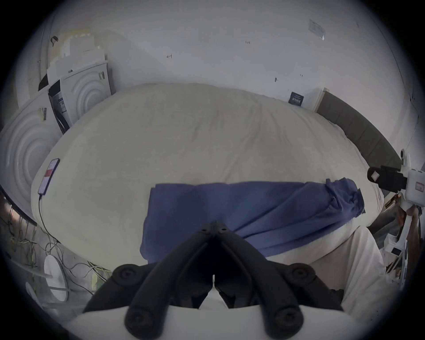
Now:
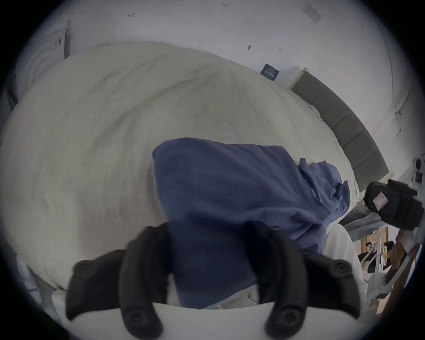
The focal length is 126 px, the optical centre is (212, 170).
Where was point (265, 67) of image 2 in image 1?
[292, 95]
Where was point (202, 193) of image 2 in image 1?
[282, 202]
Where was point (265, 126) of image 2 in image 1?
[303, 161]
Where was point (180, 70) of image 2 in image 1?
[243, 122]
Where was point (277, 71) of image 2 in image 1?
[302, 97]
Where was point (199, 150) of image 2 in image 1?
[277, 183]
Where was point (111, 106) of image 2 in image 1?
[220, 156]
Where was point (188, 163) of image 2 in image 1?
[274, 189]
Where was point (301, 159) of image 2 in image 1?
[326, 179]
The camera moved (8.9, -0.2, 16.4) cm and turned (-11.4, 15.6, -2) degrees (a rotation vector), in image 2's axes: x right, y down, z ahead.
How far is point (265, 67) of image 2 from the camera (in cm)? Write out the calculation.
In image 1: (292, 95)
Lens distortion: too large to triangulate
Depth by eye ≈ 84.4 cm
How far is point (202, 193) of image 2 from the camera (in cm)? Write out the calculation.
In image 1: (282, 202)
Lens distortion: too large to triangulate
Depth by eye ≈ 12.0 cm
